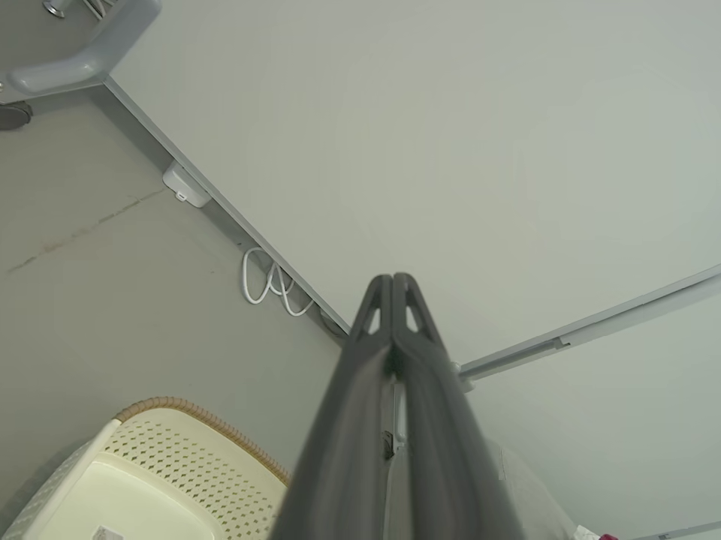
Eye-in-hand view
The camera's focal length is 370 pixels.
Seen from the camera, which is farther off, the spot at pixel (137,423) or the spot at pixel (237,93)? Reply in plain English. It would be the spot at pixel (237,93).
is the spot at pixel (594,175) closer than 250 millimeters to the camera
Write 1 for yes and 0 for no. 0
How far away does the spot at pixel (242,398) sit from the point where this was shot, in mm? Roughly is fine. Reply in plain English. It's about 681 millimeters away.
Please compute the straight-line distance between the spot at pixel (137,423) and the spot at pixel (567,82). (Unit: mm) Roughly is fine. Reply in plain English. About 750 millimeters apart.
What's the camera's distance to the spot at pixel (567,82), in mm? Roughly is fine. Reply in plain English. Looks like 537 millimeters.
Determine whether the spot at pixel (504,281) or the spot at pixel (227,31) is closer to the camera. Reply in plain English. The spot at pixel (227,31) is in front.
